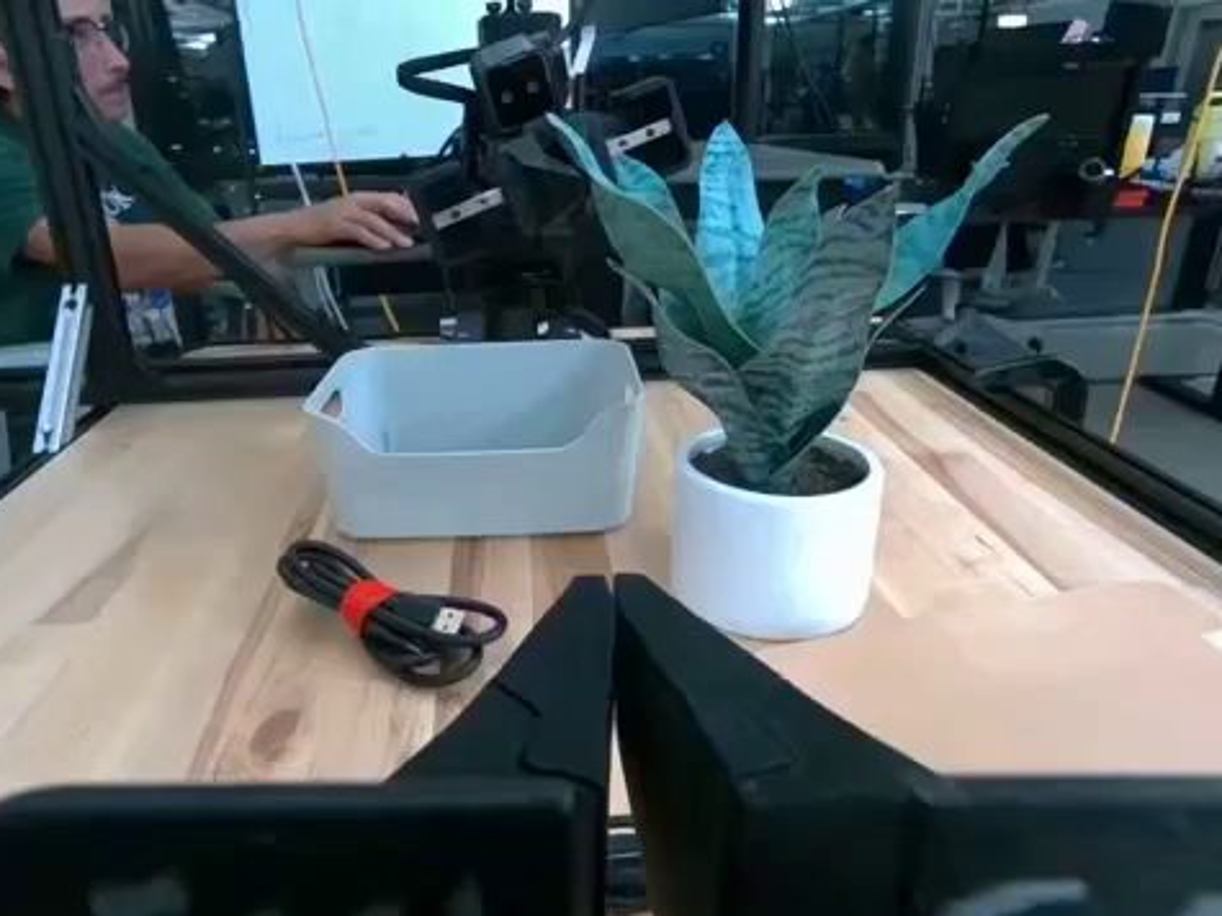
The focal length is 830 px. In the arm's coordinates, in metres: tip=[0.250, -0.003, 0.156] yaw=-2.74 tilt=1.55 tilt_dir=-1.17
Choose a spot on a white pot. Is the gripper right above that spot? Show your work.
White pot: pixel (780, 536)
Where the gripper would land: below the picture
Offset right in the picture: about 0.095 m
Offset up in the picture: about 0.238 m
Picture right, in the arm's axes = (cos(yaw), sin(yaw)) = (cos(-2.74), sin(-2.74)) = (-0.920, -0.391)
Picture up, in the arm's axes = (-sin(yaw), cos(yaw)) = (0.391, -0.920)
Move = offset right * picture right + offset up * picture up = 0.095 * (-0.920, -0.391) + 0.238 * (0.391, -0.920) = (0.006, -0.256) m
Target = tip + move = (0.250, -0.003) + (0.006, -0.256) = (0.256, -0.259) m
Distance to move = sqrt(0.006^2 + (-0.256)^2) = 0.256 m
Lined up (within 0.02 m)? 0.256 >= 0.02, so no
